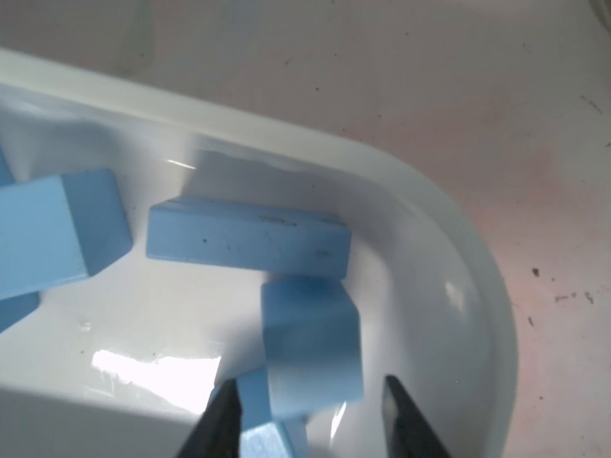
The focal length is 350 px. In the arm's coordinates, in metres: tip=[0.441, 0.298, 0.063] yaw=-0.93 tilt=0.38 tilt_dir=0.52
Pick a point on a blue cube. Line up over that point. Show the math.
Blue cube: pixel (269, 453)
Where the gripper would land: (303, 366)
Gap right in the picture ≈ -0.010 m
Gap up in the picture ≈ -0.027 m
Picture right, in the arm's axes = (cos(yaw), sin(yaw)) = (cos(-0.93), sin(-0.93)) = (0.598, -0.802)
Picture up, in the arm's axes = (-sin(yaw), cos(yaw)) = (0.802, 0.598)
Move = gap right × picture right + gap up × picture up = -0.010 × (0.598, -0.802) + (-0.027) × (0.802, 0.598) = (-0.028, -0.008) m
Target = tip + move = (0.441, 0.298) + (-0.028, -0.008) = (0.413, 0.290) m
Distance to move = √((-0.028)² + (-0.008)²) = 0.029 m
Already lined up (within 0.02 m)? 0.029 ≥ 0.02, so no
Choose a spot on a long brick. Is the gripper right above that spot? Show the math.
Long brick: pixel (248, 237)
Where the gripper would land: (303, 366)
Gap right in the picture ≈ -0.017 m
Gap up in the picture ≈ 0.038 m
Picture right, in the arm's axes = (cos(yaw), sin(yaw)) = (cos(-0.93), sin(-0.93)) = (0.598, -0.802)
Picture up, in the arm's axes = (-sin(yaw), cos(yaw)) = (0.802, 0.598)
Move = gap right × picture right + gap up × picture up = -0.017 × (0.598, -0.802) + 0.038 × (0.802, 0.598) = (0.020, 0.036) m
Target = tip + move = (0.441, 0.298) + (0.020, 0.036) = (0.461, 0.334) m
Distance to move = √(0.020² + 0.036²) = 0.041 m
Lined up (within 0.02 m)? 0.041 ≥ 0.02, so no
